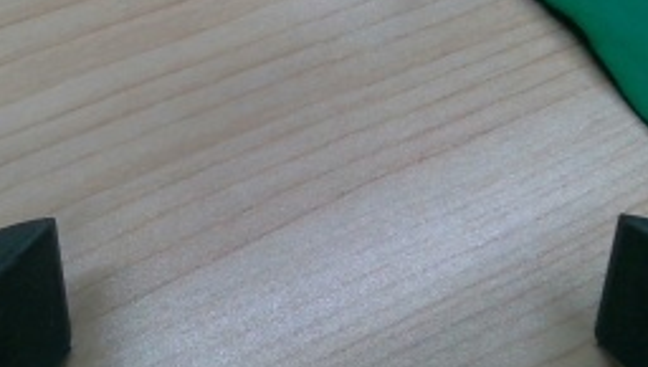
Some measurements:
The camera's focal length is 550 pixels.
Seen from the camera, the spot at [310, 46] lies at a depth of 12.7 centimetres.
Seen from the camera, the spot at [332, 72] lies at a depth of 12.4 centimetres.
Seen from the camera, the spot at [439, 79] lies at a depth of 12.5 centimetres.
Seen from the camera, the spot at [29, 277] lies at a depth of 7.0 centimetres.
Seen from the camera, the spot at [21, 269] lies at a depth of 6.8 centimetres.
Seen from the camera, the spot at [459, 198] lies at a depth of 11.1 centimetres.
